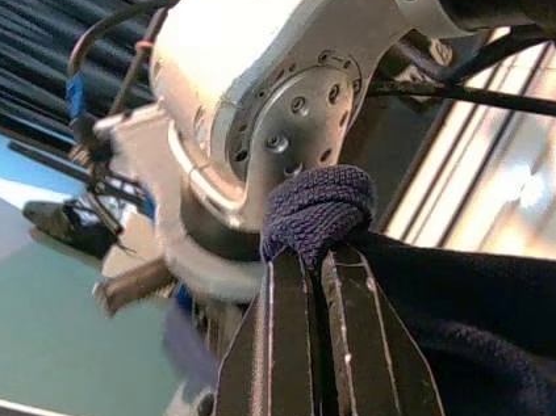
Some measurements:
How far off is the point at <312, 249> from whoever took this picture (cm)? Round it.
9 cm from the camera.

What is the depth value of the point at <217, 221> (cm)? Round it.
About 19 cm.

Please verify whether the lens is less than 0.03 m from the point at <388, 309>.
no

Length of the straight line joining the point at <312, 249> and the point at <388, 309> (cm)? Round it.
The distance is about 2 cm.

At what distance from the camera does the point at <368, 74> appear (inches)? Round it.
7 in or so.

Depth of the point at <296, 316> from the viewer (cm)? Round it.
Estimated at 8 cm.

